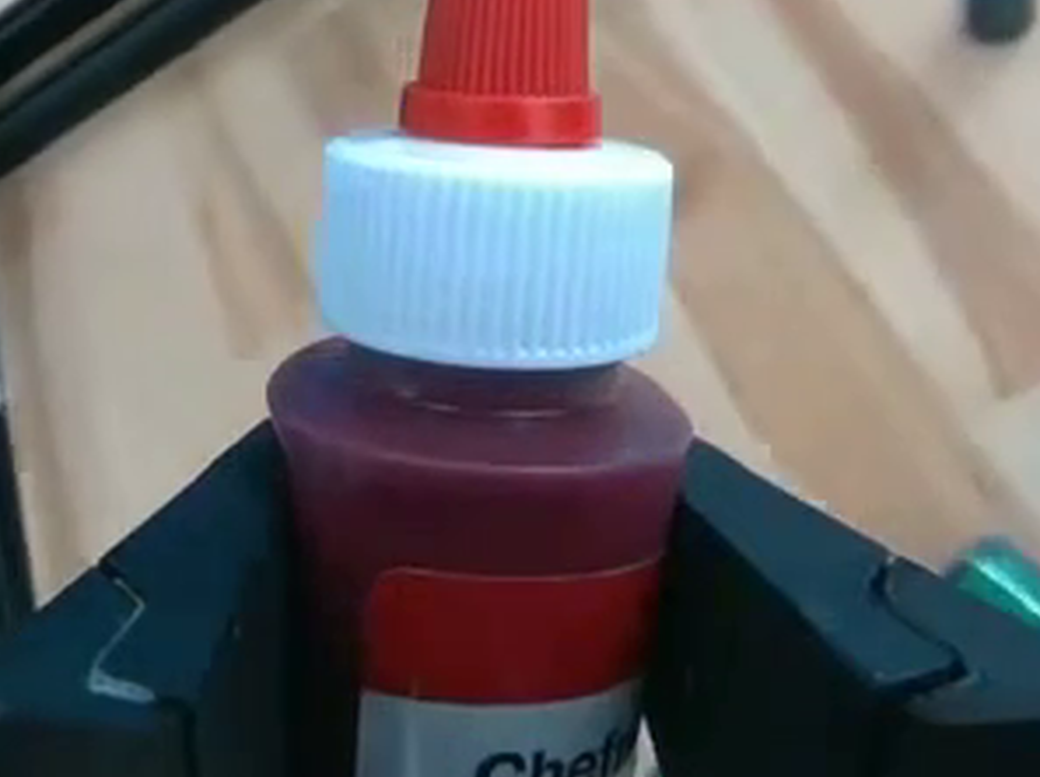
Input: the white cap at (491, 243) broader than 40 millimeters
(yes/no)
Output: no
Input: Along the viewing direction, how far away is the white cap at (491, 243)?
Output: 79 millimeters
Input: How long is the white cap at (491, 243), measured along its longest visible side?
Output: 26 millimeters
